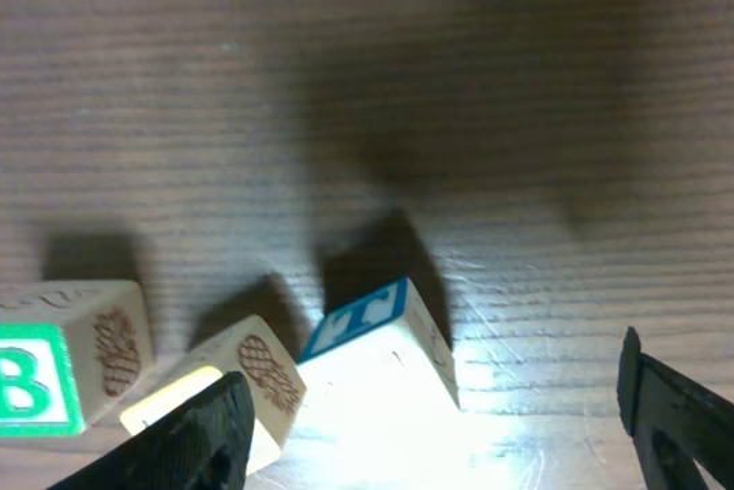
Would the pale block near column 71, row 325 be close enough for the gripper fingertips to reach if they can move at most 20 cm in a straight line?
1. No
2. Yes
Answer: 2
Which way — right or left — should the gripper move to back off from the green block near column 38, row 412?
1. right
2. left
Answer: 1
